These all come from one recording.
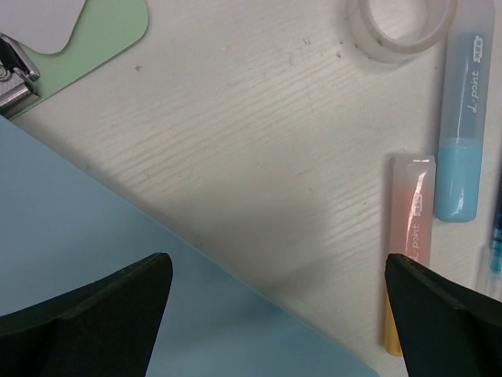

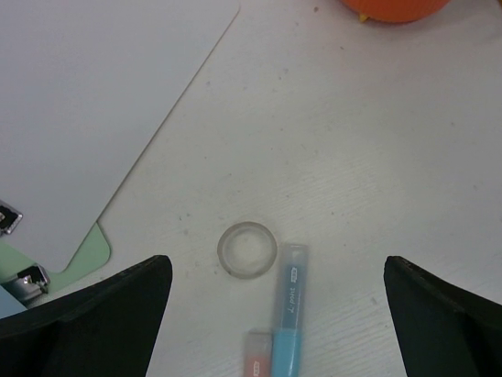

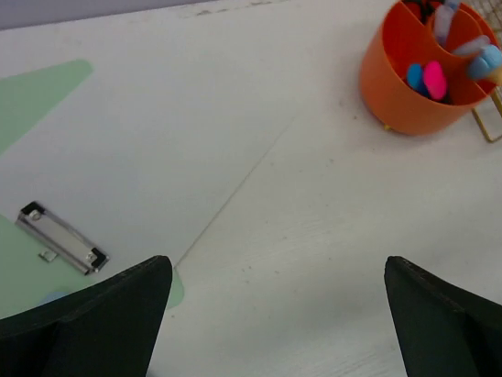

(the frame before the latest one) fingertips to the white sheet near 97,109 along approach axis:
210 mm.
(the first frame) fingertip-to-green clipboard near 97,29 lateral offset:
85 mm left.
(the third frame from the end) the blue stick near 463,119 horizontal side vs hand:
Right.
